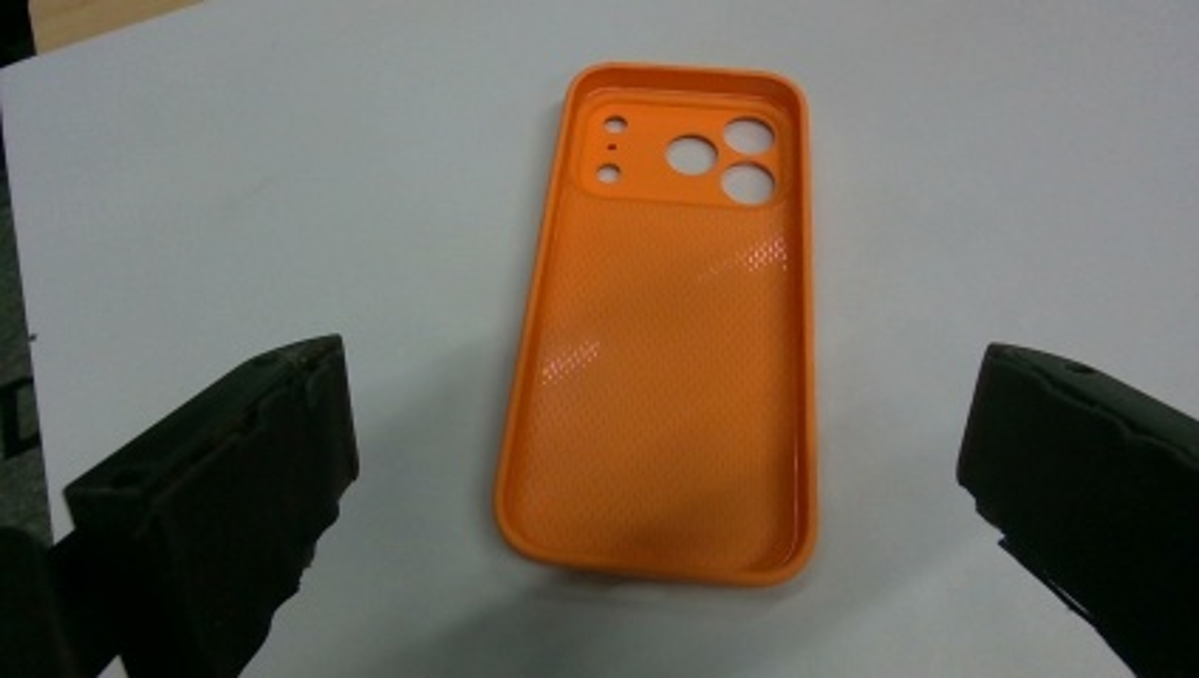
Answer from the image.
[request] Any idea how wide the case @ 665,326 is? Roughly is fine.
[reply] 8 cm
[request] depth from camera for the case @ 665,326
Roughly is fine.
[reply] 17 cm
